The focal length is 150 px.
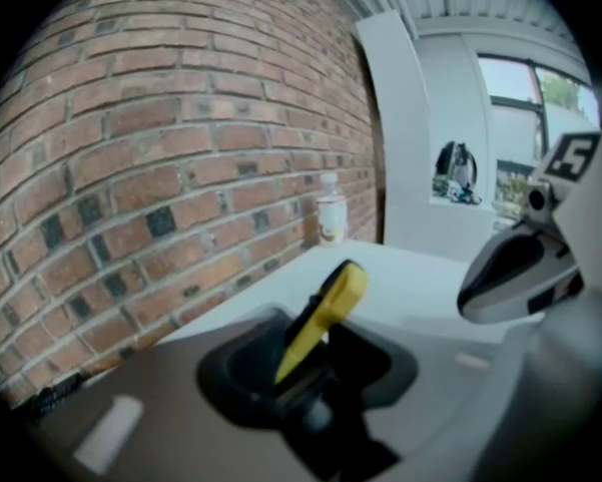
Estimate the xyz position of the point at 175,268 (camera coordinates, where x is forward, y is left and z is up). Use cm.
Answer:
(20.1, 20.1, -4.3)

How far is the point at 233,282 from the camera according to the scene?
0.282 meters

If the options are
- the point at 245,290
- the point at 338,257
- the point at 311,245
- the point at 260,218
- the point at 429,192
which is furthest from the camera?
the point at 429,192

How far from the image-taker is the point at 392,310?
18.3cm

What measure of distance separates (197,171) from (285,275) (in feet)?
0.811

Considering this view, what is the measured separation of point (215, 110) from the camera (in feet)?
0.633

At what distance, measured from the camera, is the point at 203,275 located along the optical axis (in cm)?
23.7

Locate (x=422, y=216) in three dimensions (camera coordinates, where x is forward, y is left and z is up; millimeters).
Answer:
(661, -634, 127)

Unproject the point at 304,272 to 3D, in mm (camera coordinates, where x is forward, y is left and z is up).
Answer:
(305, -6, -64)

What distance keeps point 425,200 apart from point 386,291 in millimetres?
695

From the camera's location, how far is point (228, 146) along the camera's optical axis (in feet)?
0.751

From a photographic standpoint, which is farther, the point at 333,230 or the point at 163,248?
the point at 333,230

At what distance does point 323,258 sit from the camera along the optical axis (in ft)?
1.124

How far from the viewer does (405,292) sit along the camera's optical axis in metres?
0.205

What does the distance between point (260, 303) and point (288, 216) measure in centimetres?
20.6

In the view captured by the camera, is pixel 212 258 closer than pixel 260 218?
Yes

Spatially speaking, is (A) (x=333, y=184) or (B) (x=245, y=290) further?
(A) (x=333, y=184)

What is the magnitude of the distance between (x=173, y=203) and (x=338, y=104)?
595 mm

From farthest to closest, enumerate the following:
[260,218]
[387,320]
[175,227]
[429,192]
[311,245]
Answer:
[429,192] > [311,245] > [260,218] > [175,227] > [387,320]

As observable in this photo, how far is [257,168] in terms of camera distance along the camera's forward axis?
0.917 feet

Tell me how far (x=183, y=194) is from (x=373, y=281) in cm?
34.1

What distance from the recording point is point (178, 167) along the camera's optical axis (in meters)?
0.180

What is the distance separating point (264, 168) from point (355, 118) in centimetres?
54.2
